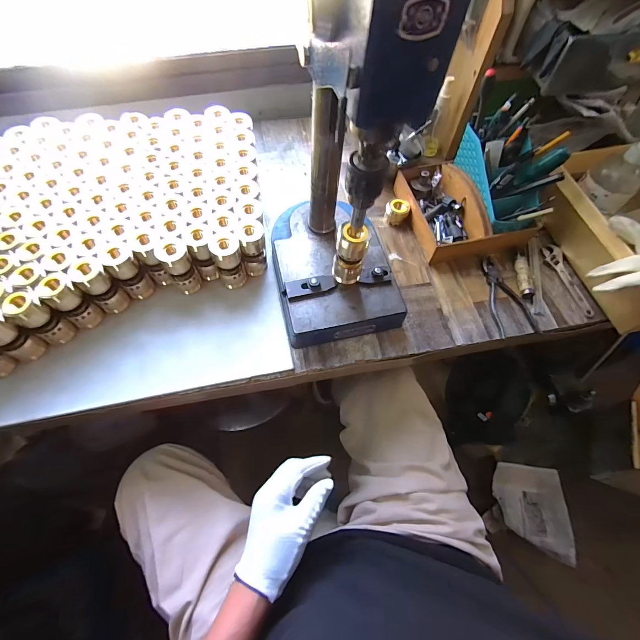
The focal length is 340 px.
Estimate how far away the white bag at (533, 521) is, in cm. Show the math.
Opposite edges: (499, 462), (575, 566)
Real size parallel to the image plane ≈ 39.5 cm
Apparent size = sqrt((575 - 499)^2 + (566 - 462)^2) = 129 px
Depth = focal length * real size / apparent size = 340 * 39.5 / 129 = 104.1 cm
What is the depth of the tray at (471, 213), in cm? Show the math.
Opposite edges: (416, 169), (449, 261)
Real size parallel to the image plane ≈ 17.5 cm
Apparent size = sqrt((449 - 416)^2 + (261 - 169)^2) = 98 px
Depth = focal length * real size / apparent size = 340 * 17.5 / 98 = 60.7 cm
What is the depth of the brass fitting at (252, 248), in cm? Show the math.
Opposite edges: (251, 221), (254, 277)
Real size parallel to the image plane ≈ 8.9 cm
Apparent size = sqrt((254 - 251)^2 + (277 - 221)^2) = 56 px
Depth = focal length * real size / apparent size = 340 * 8.9 / 56 = 54.0 cm
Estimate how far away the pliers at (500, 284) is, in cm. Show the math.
Opposite edges: (491, 257), (533, 332)
Real size parallel to the image plane ≈ 14.3 cm
Apparent size = sqrt((533 - 491)^2 + (332 - 257)^2) = 86 px
Depth = focal length * real size / apparent size = 340 * 14.3 / 86 = 56.5 cm
